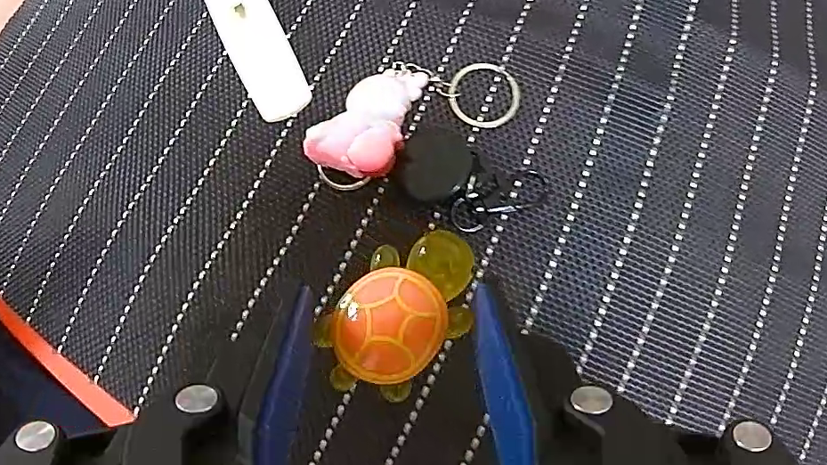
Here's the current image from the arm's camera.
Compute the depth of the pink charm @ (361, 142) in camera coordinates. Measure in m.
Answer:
0.164 m.
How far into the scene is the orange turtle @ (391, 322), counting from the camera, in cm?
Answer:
11.5 cm.
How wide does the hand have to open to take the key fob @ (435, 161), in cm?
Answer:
2.5 cm.
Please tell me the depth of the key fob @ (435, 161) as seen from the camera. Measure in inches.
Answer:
6.7 in.
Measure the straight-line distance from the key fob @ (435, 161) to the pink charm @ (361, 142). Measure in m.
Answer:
0.024 m.
